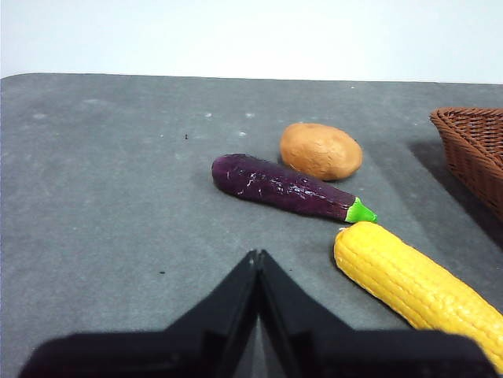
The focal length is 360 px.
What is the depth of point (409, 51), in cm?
72.7
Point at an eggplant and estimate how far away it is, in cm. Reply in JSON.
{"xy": [248, 177], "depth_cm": 34.7}
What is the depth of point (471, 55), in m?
0.746
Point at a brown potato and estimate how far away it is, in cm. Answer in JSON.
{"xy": [322, 151], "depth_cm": 37.5}
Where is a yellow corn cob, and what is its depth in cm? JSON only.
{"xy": [434, 299], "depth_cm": 22.6}
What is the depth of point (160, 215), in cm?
33.6
